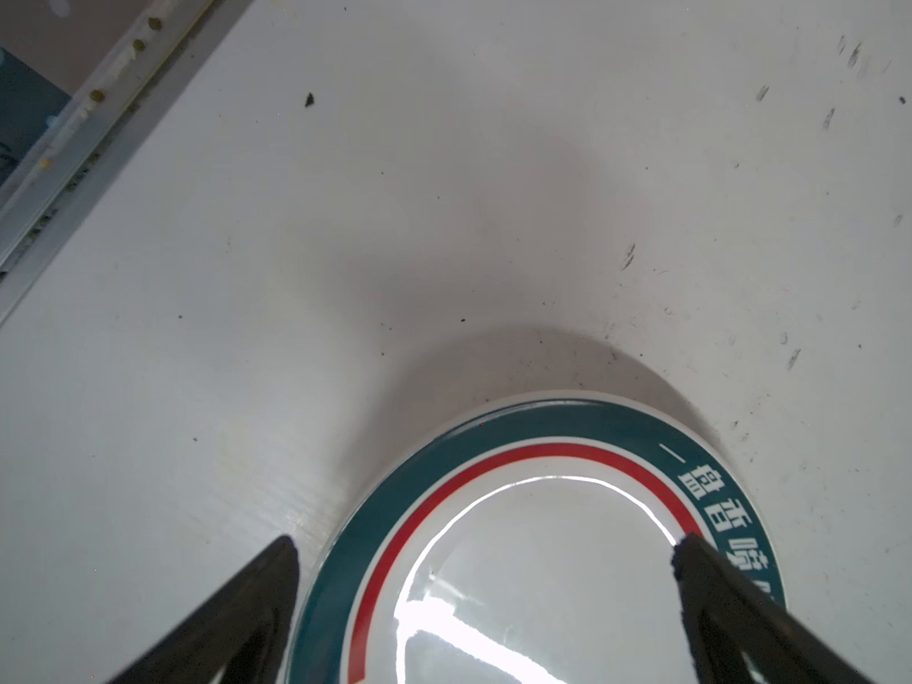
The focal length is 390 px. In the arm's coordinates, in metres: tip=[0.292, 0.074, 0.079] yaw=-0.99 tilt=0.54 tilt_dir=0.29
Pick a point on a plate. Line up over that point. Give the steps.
Plate: at (497, 571)
Where the gripper would land: (457, 483)
Offset right in the image ≈ 0.017 m
Offset up in the image ≈ -0.036 m
Image right, in the arm's axes = (cos(yaw), sin(yaw)) = (cos(-0.99), sin(-0.99)) = (0.549, -0.836)
Image up, in the arm's axes = (-sin(yaw), cos(yaw)) = (0.836, 0.549)
Move = offset right · image right + offset up · image up = 0.017 · (0.549, -0.836) + (-0.036) · (0.836, 0.549) = (-0.021, -0.034) m
Goal = tip + move = (0.292, 0.074) + (-0.021, -0.034) = (0.271, 0.040) m
Distance to move = √((-0.021)² + (-0.034)²) = 0.040 m
Lined up before the move (within 0.02 m)? 0.040 ≥ 0.02, so no
